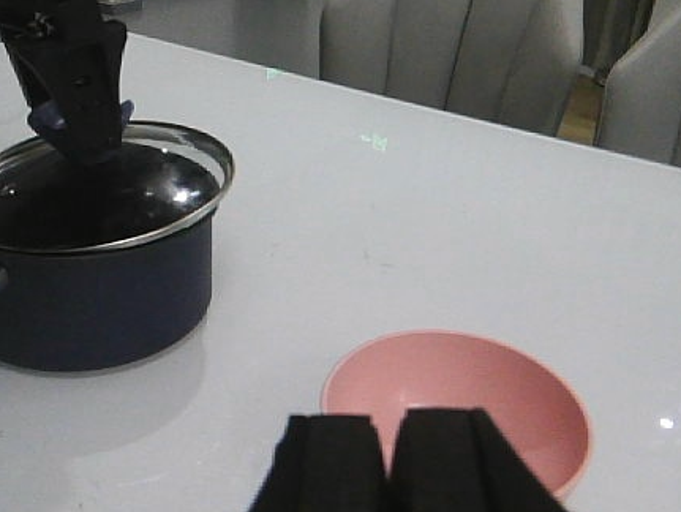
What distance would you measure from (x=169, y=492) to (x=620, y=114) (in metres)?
1.01

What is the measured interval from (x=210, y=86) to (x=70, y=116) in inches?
21.85

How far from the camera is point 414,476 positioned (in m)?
0.10

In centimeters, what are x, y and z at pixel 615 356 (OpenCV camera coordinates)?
(19.2, 7.0, 53.8)

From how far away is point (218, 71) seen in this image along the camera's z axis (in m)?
1.03

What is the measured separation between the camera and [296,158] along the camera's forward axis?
80.3 cm

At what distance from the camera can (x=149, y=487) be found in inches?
15.94

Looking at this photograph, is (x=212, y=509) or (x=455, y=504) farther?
(x=212, y=509)

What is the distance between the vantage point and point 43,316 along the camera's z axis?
452mm

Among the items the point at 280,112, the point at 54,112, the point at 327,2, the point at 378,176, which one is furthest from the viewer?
the point at 327,2

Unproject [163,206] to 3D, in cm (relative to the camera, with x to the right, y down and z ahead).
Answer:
(-10.8, -3.0, 47.9)

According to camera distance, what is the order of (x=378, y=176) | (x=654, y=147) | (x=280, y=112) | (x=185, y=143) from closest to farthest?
(x=185, y=143) → (x=378, y=176) → (x=280, y=112) → (x=654, y=147)

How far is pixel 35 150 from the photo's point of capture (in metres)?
0.53

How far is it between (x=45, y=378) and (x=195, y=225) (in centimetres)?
12.7

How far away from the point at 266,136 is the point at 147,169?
349 millimetres

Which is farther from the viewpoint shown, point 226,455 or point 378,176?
point 378,176

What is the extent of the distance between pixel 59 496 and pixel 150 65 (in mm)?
742

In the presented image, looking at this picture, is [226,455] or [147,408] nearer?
[226,455]

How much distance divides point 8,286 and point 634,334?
421mm

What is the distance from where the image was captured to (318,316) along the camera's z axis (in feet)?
1.81

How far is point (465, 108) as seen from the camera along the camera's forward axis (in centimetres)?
144.3

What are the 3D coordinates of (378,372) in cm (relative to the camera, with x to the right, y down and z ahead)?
(2.1, 6.4, 42.9)

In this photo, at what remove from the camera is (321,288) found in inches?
23.12
